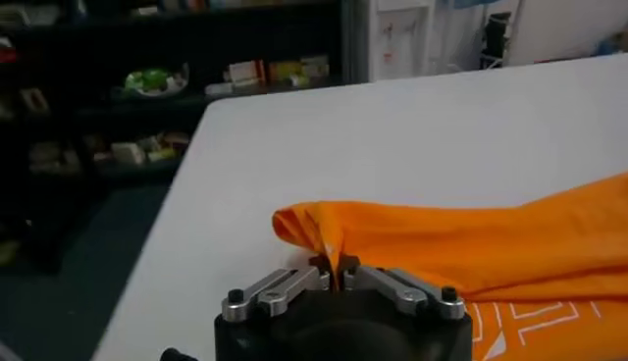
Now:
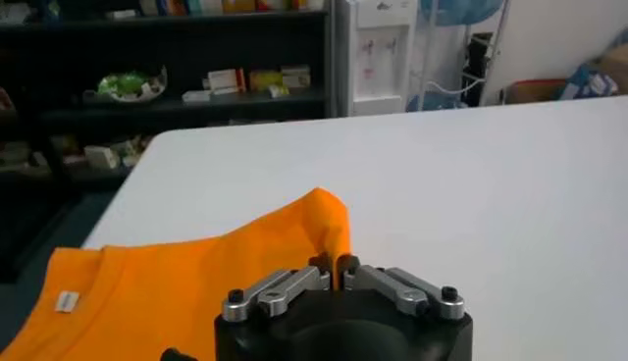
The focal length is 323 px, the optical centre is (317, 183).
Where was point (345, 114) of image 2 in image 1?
hidden
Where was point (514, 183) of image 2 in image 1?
[574, 124]
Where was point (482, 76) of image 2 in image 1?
[501, 56]
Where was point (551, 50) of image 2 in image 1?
[571, 27]
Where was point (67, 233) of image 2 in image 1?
[97, 230]
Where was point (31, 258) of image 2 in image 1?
[68, 251]
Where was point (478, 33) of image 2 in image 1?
[496, 14]
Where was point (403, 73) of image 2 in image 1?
[423, 55]
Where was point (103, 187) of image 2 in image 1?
[130, 183]
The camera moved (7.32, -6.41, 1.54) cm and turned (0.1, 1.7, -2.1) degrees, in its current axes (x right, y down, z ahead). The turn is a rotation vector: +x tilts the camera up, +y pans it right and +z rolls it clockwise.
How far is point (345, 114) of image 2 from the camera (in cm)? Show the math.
Match in image 1: hidden, so can't triangulate
Estimated depth: about 163.6 cm
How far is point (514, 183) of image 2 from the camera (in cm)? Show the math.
Match in image 1: (574, 124)
Lens distortion: small
With the camera's turn undone = (574, 124) rotated by (-0.1, -1.7, 2.1) degrees = (561, 135)
Shift in y = 135 - 183 = -48 px
Pixels from centre = 135 - 183 = -48 px
Depth = (focal length * move down - pixels from centre * move ahead) / shift = (323 * (-6.41) - (-48) * 1.54) / (-48) = (-2070.43 - (-73.92)) / (-48) = -1996.51 / (-48) = 41.6 cm
